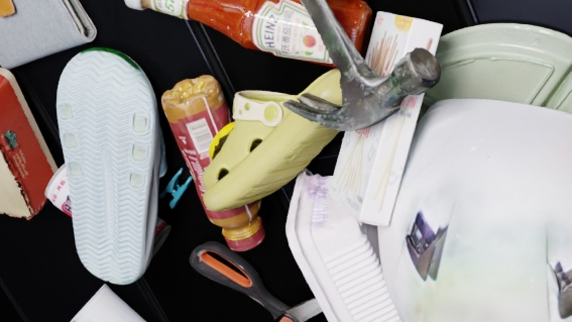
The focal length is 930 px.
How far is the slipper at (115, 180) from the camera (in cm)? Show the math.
Edge pixels: (98, 48), (132, 283)
Actual size parallel to the image plane: about 24.0 cm
Size in the image = sqrt((132 - 98)^2 + (283 - 48)^2) = 237 px
Depth = focal length * actual size / size in the image = 930 * 24.0 / 237 = 94.2 cm
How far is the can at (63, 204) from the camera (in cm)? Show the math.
Edge pixels: (49, 181), (163, 245)
Actual size parallel to the image plane: about 14.2 cm
Size in the image = sqrt((163 - 49)^2 + (245 - 181)^2) = 131 px
Depth = focal length * actual size / size in the image = 930 * 14.2 / 131 = 100.8 cm
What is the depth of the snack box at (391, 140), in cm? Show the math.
Edge pixels: (414, 17), (358, 220)
Actual size parallel to the image plane: about 16.2 cm
Size in the image = sqrt((414 - 358)^2 + (220 - 17)^2) = 211 px
Depth = focal length * actual size / size in the image = 930 * 16.2 / 211 = 71.4 cm
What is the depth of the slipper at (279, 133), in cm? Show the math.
Edge pixels: (337, 70), (208, 209)
Actual size parallel to the image plane: about 16.7 cm
Size in the image = sqrt((337 - 208)^2 + (209 - 70)^2) = 190 px
Depth = focal length * actual size / size in the image = 930 * 16.7 / 190 = 81.7 cm
